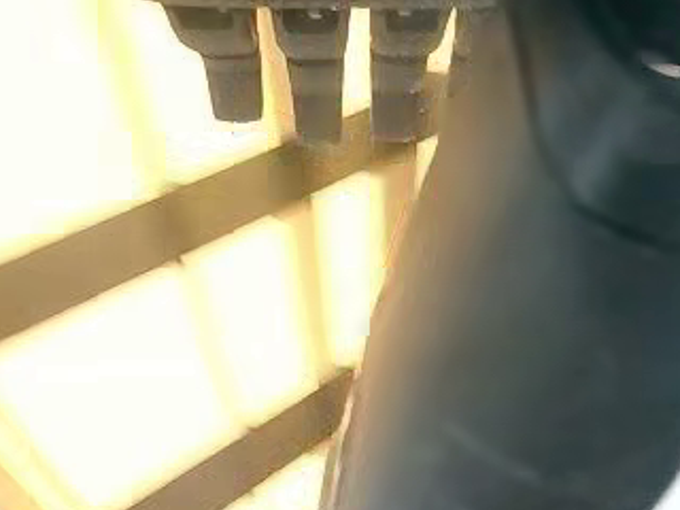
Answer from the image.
How far from the camera would you say the point at 96,105 is?
(1) 0.881 m (2) 0.621 m
Answer: (2) 0.621 m
Which object lies further away from the lens, the point at 559,198 or the point at 319,168?
(1) the point at 319,168 (2) the point at 559,198
Answer: (1) the point at 319,168
When you look at this picture and think about how far things are from the camera, which would you say is nearer, the point at 508,451 or the point at 45,130?
(1) the point at 45,130 (2) the point at 508,451
Answer: (2) the point at 508,451
Which is farther away in this picture, the point at 487,508 or the point at 330,64?
(1) the point at 487,508 (2) the point at 330,64
Answer: (2) the point at 330,64
What's the distance between the point at 330,64 and the point at 96,105?
(1) 0.551 m (2) 0.783 m (3) 0.387 m (4) 0.272 m
Answer: (1) 0.551 m
Quick check: how far is the point at 45,130 from the point at 508,451?
(1) 2.452 m (2) 1.241 m (3) 0.318 m (4) 0.628 m
Answer: (4) 0.628 m
